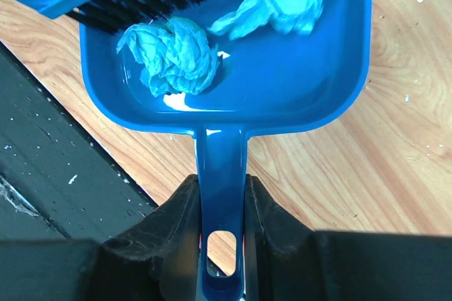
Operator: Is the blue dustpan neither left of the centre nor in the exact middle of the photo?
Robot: Yes
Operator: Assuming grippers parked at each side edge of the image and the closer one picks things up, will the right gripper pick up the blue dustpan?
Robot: Yes
